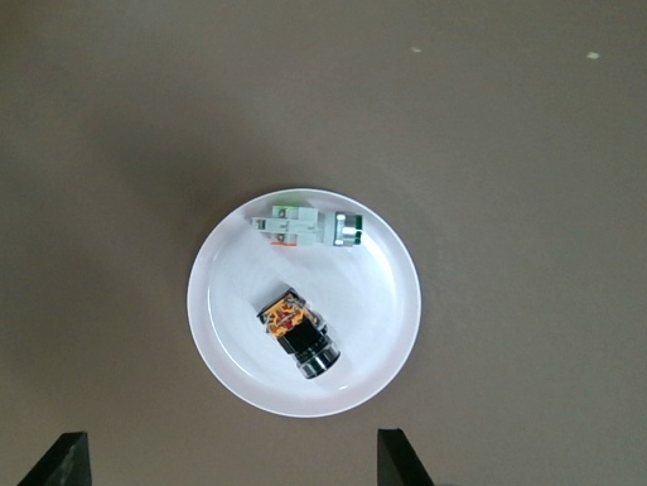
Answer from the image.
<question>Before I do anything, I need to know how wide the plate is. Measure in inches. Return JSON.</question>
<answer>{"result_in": 7.3}</answer>
